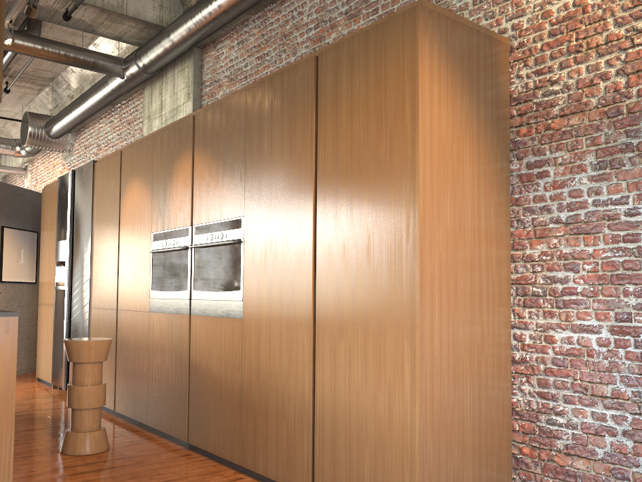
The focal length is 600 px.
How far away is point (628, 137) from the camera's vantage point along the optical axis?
3350 mm

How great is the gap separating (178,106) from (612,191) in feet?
18.3

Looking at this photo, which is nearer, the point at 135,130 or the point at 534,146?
the point at 534,146

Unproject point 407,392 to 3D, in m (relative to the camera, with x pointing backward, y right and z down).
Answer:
(-3.26, 0.47, 0.82)

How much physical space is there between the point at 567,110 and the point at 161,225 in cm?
380

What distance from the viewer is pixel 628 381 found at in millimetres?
3245

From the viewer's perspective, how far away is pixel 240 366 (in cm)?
460

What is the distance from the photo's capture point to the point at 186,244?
5.42 m

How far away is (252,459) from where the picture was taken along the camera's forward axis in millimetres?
4395

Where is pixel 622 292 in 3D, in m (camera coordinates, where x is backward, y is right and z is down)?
(-3.31, 1.65, 0.28)

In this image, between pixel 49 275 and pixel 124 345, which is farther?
pixel 49 275

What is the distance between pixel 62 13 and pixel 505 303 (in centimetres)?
621

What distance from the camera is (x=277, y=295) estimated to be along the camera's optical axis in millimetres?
4268

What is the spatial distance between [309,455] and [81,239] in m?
5.06

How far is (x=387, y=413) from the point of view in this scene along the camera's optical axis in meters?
3.36

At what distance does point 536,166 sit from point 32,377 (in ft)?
28.8

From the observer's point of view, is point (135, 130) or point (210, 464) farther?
point (135, 130)

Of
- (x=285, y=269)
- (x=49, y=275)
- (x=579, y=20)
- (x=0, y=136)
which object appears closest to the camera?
(x=579, y=20)

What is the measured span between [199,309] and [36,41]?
4.35 metres

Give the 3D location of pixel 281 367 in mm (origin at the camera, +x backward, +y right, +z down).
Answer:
(-4175, -273, 886)

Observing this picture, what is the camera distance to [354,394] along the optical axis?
141 inches

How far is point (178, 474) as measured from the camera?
4.51 metres

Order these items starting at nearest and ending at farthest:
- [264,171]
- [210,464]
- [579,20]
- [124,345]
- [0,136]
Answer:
[579,20]
[264,171]
[210,464]
[124,345]
[0,136]
